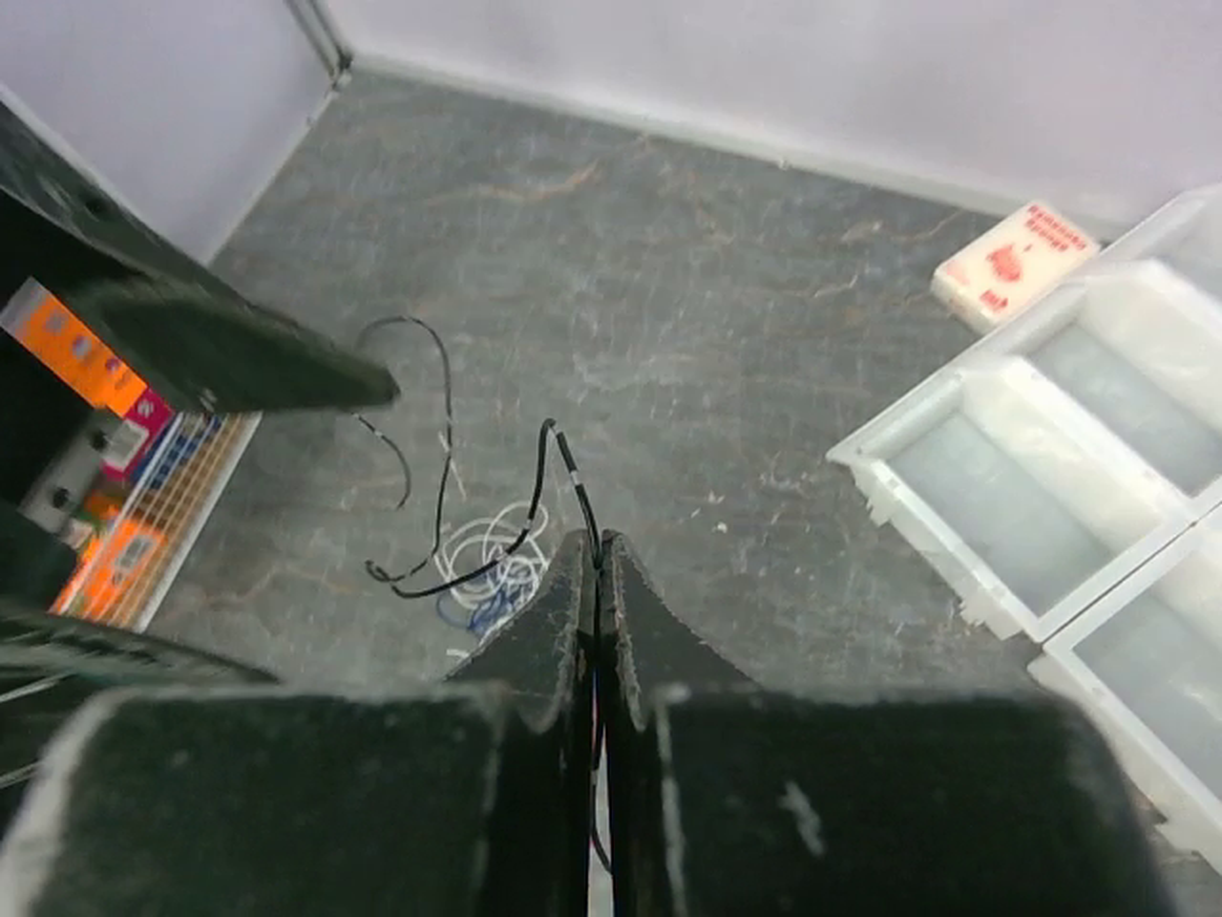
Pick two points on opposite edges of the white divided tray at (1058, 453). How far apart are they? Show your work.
Physical size ≈ 18.8 cm
Edges: (990, 336), (1149, 556)
Size in pixels = sqrt((1149 - 990)^2 + (556 - 336)^2) = 271 px
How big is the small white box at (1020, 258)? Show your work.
Physical size ≈ 11.5 cm
Edges: (952, 308), (1069, 223)
Size in pixels = sqrt((1069 - 952)^2 + (308 - 223)^2) = 145 px
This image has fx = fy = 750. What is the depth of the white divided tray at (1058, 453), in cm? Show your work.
Distance = focal length * physical size / size in pixels = 750 * 18.8 / 271 = 52.0 cm
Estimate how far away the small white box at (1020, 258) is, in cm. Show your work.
Distance = focal length * physical size / size in pixels = 750 * 11.5 / 145 = 59.5 cm
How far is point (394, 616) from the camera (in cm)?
58.9
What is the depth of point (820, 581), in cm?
54.1
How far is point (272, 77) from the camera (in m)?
0.826
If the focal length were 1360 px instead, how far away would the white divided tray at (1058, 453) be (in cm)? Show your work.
Distance = focal length * physical size / size in pixels = 1360 * 18.8 / 271 = 94.3 cm
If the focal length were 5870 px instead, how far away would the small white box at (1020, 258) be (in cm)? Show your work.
Distance = focal length * physical size / size in pixels = 5870 * 11.5 / 145 = 465.6 cm
